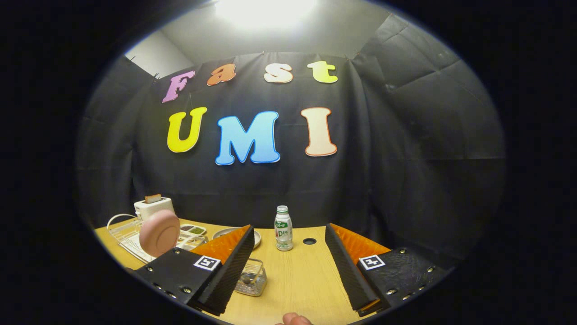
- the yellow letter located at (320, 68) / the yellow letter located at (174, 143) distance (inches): 42.1
